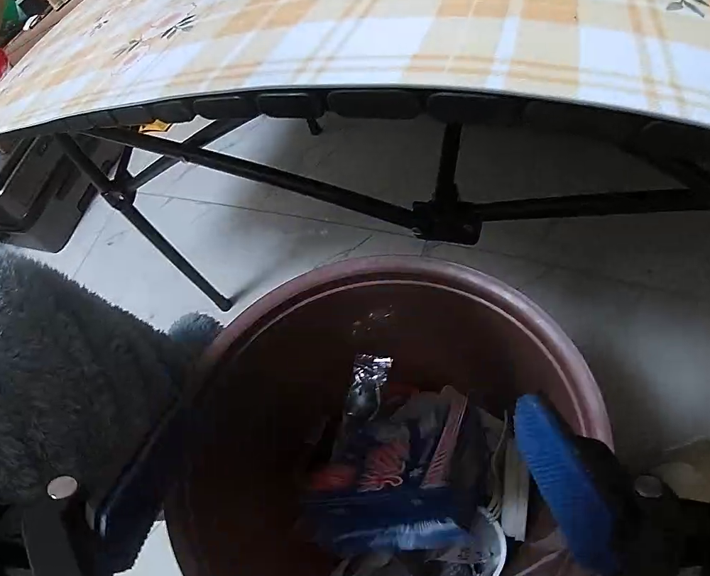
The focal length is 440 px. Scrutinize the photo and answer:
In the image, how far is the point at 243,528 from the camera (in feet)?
0.908

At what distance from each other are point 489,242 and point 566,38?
0.567m

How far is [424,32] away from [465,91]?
0.117 feet

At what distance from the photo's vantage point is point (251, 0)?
0.607 feet

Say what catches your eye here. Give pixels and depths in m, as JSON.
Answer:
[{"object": "white cup", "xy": [470, 571], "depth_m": 0.269}]

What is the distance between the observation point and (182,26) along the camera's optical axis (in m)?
0.198

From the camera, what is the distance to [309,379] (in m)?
0.343

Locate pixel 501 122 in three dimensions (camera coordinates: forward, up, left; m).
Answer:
(0.110, 0.046, -0.040)

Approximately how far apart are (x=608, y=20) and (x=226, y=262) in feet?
2.488

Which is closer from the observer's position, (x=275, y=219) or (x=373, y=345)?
(x=373, y=345)

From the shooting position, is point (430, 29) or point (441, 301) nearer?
point (430, 29)

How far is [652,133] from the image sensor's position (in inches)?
3.49

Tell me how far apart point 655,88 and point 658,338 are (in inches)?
21.67

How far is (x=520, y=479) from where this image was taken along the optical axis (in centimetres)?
28.4

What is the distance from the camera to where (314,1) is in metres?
0.160

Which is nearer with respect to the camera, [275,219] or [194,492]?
[194,492]

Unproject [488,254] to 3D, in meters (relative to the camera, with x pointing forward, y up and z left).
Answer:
(0.644, 0.051, -0.202)

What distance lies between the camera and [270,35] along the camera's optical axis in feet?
0.502
